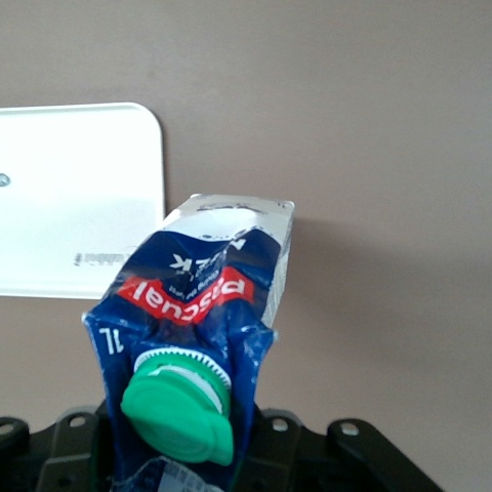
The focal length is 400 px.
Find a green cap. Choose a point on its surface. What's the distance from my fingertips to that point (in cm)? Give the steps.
Where the fingertips would meet: at (184, 392), depth ≈ 16.4 cm
Green cap: at (177, 400), depth ≈ 10.7 cm
Ahead = object depth - fingertip depth = 10.7 - 16.4 = -5.7 cm
Right of the fingertips ≈ 0.2 cm
Down from the fingertips ≈ -1.8 cm
Distance = √(ahead² + right² + down²) = √((-5.7)² + 0.2² + (-1.8)²) = 6.0 cm
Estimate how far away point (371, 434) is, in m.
0.100
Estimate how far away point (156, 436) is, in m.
0.112
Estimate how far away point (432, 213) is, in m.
0.407
